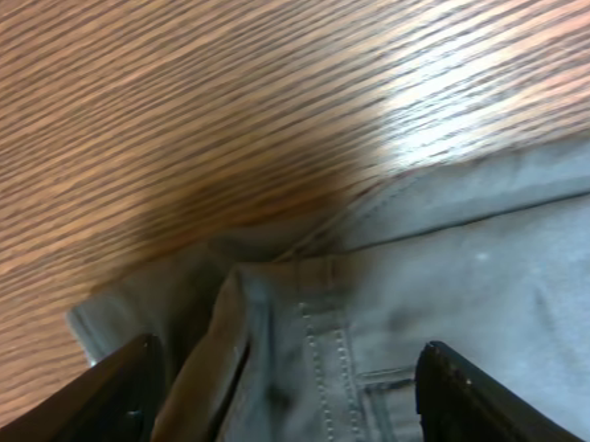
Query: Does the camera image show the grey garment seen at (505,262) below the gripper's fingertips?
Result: No.
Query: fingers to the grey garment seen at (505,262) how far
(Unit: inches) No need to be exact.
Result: 3 in.
